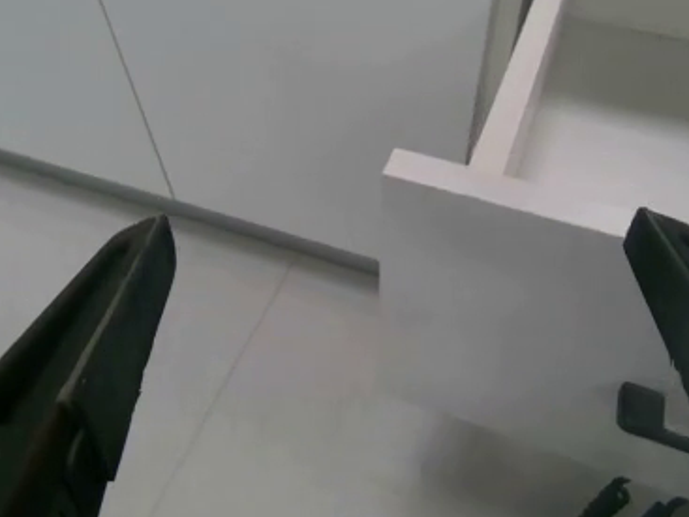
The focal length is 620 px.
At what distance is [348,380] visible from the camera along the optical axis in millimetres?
738

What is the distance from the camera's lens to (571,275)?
25.4 cm

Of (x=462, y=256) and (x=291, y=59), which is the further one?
(x=291, y=59)

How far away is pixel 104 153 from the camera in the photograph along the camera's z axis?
770 millimetres

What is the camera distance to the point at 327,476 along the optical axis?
2.215 ft

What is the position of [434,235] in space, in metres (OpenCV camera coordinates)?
(0.038, -0.010, 0.268)

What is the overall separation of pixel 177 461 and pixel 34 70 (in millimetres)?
460

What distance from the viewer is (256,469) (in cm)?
68.5

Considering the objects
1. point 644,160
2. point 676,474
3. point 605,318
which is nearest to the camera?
point 605,318

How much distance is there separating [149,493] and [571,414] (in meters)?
0.505

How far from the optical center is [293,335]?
0.777 metres

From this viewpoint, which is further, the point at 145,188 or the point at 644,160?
the point at 145,188

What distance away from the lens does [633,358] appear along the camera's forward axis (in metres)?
0.279

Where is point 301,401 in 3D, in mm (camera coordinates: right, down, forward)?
(-52, 164, 726)

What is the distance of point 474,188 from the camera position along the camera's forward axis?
24.5cm

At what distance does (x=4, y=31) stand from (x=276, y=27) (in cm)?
33.3

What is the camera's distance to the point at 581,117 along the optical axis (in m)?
0.513

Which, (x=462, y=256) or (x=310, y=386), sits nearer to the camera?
(x=462, y=256)

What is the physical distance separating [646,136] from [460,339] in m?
0.293

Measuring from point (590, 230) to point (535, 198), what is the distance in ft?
0.078

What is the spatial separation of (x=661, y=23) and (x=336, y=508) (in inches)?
22.23

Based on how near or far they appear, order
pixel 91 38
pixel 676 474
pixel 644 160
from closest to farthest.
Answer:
pixel 676 474
pixel 644 160
pixel 91 38

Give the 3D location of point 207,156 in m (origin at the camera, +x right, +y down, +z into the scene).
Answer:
(-0.154, -0.114, 0.701)
